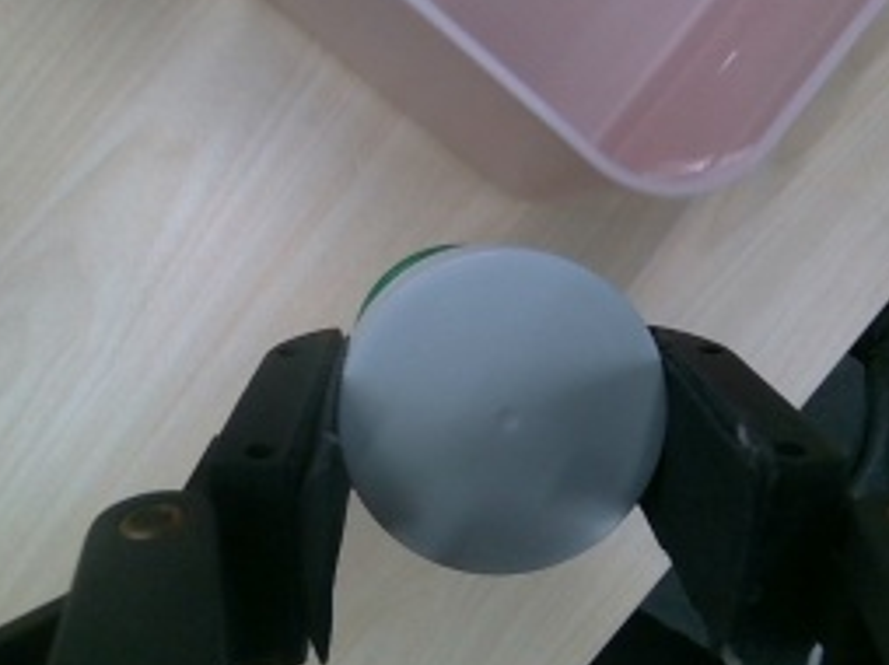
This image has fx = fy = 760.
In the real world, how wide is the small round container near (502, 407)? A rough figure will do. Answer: 4 centimeters
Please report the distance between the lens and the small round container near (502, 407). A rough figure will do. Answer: 9 centimeters
